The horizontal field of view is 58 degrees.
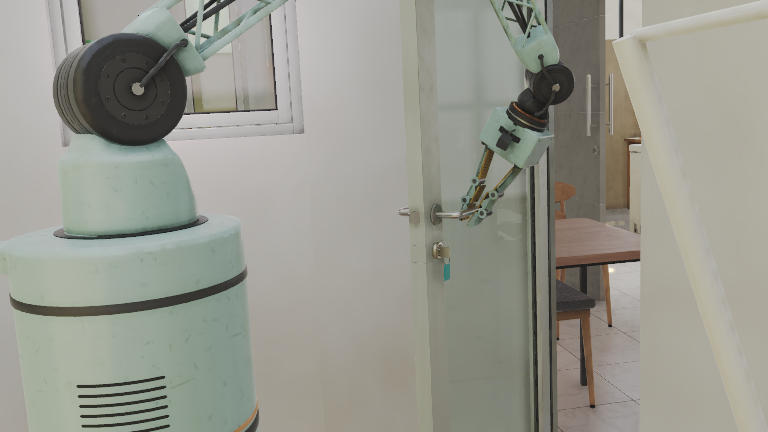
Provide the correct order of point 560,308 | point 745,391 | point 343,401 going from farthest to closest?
point 560,308, point 343,401, point 745,391

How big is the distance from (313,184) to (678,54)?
1.064 metres

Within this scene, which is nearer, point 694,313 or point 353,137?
point 694,313

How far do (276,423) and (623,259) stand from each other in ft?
4.095

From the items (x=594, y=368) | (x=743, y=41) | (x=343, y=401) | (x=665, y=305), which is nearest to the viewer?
(x=743, y=41)

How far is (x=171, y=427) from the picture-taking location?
819 mm

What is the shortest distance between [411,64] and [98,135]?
2.443ft

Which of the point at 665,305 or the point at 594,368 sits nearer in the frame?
the point at 665,305

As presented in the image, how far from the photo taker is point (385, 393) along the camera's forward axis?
6.829 feet

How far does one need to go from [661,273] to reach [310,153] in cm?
101.8

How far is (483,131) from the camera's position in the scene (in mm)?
1457

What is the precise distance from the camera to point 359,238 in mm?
2000

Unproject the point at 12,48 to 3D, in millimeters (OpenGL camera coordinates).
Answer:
(-945, 426, -1768)

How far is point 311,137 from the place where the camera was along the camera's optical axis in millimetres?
1935

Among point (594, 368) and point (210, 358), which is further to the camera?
point (594, 368)

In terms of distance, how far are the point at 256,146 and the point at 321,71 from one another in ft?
0.896

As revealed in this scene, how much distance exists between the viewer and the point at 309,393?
80.27 inches

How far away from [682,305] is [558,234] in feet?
4.882

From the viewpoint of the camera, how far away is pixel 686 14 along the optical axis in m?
1.139

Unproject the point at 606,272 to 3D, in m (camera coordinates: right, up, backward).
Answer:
(1.223, -0.311, -3.824)

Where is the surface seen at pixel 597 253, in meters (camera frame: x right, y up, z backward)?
(0.714, -0.125, -2.326)

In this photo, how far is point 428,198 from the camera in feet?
4.887

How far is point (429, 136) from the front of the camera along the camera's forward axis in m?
1.481
